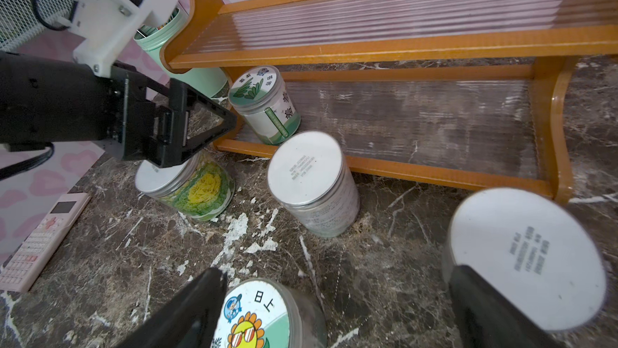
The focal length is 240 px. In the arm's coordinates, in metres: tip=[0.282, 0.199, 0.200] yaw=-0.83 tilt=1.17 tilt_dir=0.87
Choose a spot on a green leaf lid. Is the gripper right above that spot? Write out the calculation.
Green leaf lid: pixel (260, 98)
Going straight down, the gripper lands at: (388, 326)
Error right in the image ≈ -0.131 m
Error up in the image ≈ 0.235 m
Image right, in the arm's axes = (cos(yaw), sin(yaw)) = (cos(-0.83), sin(-0.83)) = (0.675, -0.738)
Image up, in the arm's axes = (-sin(yaw), cos(yaw)) = (0.738, 0.675)
Move = error right × image right + error up × image up = -0.131 × (0.675, -0.738) + 0.235 × (0.738, 0.675) = (0.085, 0.255) m
Goal = tip + move = (0.282, 0.199) + (0.085, 0.255) = (0.367, 0.454) m
Distance to move = √(0.085² + 0.255²) = 0.269 m
Lined up (within 0.02 m)? 0.269 ≥ 0.02, so no
